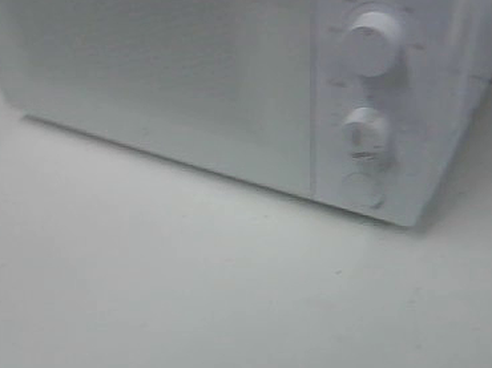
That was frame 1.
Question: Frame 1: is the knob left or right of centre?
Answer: right

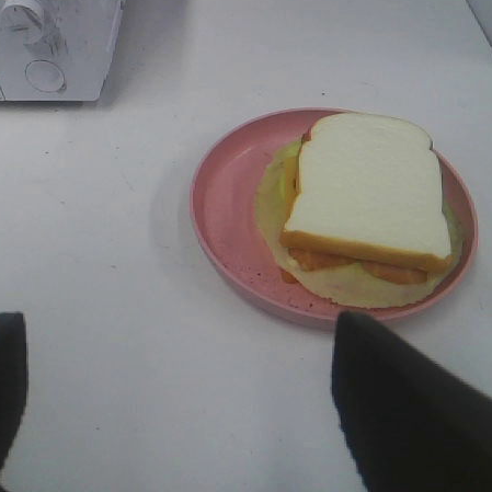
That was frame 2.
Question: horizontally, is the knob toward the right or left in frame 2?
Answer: left

